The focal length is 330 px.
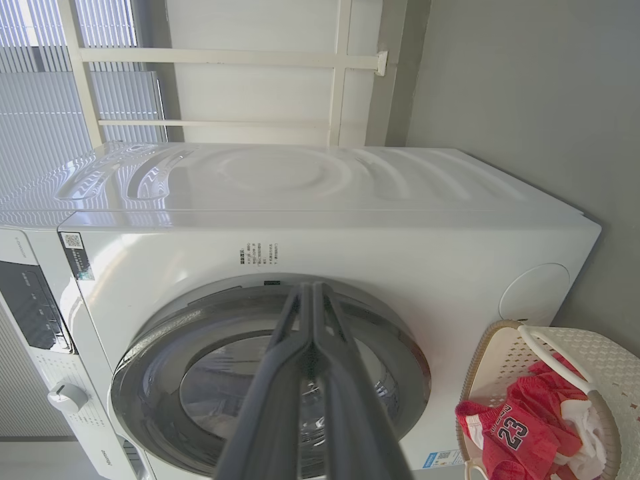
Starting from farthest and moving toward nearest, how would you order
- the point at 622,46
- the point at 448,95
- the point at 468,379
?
the point at 448,95 → the point at 468,379 → the point at 622,46

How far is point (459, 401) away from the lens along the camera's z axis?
0.55m

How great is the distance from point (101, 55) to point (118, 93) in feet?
0.38

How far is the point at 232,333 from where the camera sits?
393 millimetres

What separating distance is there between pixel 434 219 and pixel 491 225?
2.69 inches

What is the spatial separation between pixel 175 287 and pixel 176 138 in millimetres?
817

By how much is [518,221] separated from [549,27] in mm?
339

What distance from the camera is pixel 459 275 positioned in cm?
42.4

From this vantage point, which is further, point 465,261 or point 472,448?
point 472,448

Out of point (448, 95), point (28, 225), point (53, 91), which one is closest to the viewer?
point (28, 225)

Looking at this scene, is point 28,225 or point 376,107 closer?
point 28,225

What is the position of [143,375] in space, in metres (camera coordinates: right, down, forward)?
(-0.227, 0.174, 0.403)

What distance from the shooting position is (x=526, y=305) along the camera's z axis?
1.535 ft

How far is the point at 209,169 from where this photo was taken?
0.54m

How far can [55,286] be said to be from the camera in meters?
0.38

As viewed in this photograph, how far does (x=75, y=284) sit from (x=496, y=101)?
2.480ft

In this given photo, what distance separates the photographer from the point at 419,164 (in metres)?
0.62

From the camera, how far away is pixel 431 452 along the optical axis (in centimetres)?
64.8

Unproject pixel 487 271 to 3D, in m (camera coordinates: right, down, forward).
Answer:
(0.213, 0.041, 0.426)

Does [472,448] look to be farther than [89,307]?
Yes

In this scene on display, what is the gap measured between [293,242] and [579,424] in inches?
15.68

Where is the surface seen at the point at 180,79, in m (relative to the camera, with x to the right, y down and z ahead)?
(-0.427, -0.491, 0.963)

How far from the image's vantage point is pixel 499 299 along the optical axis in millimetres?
456
